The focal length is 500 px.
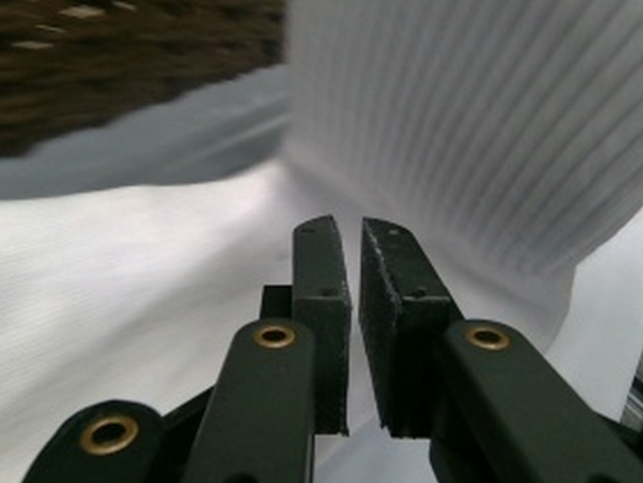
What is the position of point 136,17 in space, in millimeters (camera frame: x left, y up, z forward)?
(52, 63, 138)

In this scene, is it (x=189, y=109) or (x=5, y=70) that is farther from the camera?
(x=189, y=109)

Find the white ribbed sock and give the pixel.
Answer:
(527,104)

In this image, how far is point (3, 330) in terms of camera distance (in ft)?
0.35

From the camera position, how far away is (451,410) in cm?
7.2

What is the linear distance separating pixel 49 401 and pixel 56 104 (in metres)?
0.08

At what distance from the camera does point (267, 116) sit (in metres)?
0.19

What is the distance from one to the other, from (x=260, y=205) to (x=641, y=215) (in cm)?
19.8

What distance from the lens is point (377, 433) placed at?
127 mm

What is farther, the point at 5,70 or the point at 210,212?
the point at 210,212

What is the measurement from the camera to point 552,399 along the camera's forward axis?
59mm

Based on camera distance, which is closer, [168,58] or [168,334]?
[168,334]

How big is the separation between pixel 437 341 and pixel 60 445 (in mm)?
51

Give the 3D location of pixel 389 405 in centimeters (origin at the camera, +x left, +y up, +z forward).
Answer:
(-1.1, -2.7, 8.0)

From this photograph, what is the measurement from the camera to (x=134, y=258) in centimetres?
13.0

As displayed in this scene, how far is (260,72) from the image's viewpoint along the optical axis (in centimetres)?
20.2

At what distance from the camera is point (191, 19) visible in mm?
155
